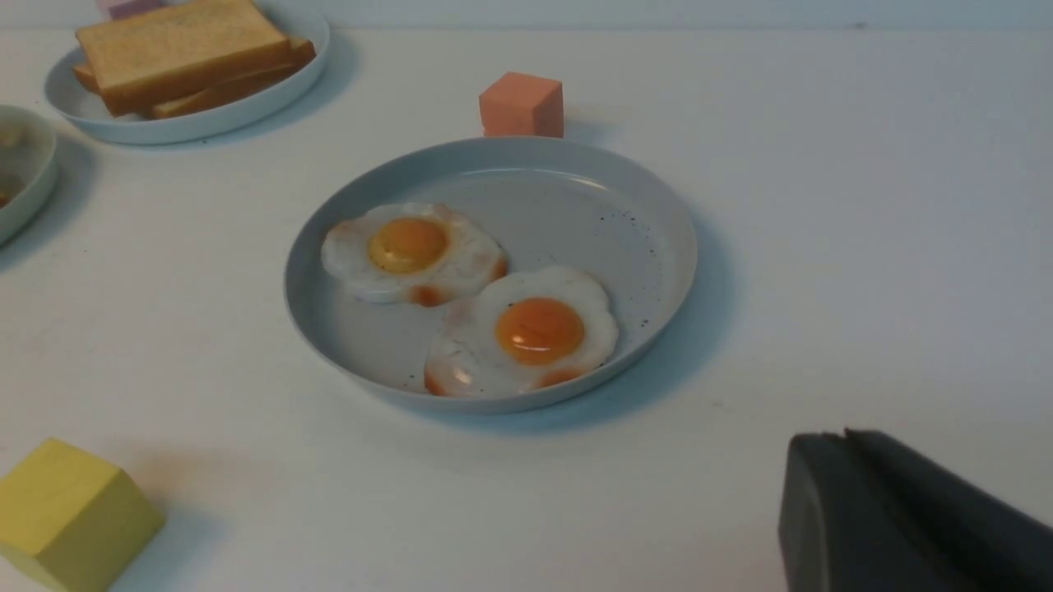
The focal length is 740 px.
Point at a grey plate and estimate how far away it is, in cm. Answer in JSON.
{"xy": [657, 213], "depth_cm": 36.3}
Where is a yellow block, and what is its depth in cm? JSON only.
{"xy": [70, 514], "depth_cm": 23.2}
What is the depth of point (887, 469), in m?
0.095
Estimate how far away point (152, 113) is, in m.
0.460
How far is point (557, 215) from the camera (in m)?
0.375
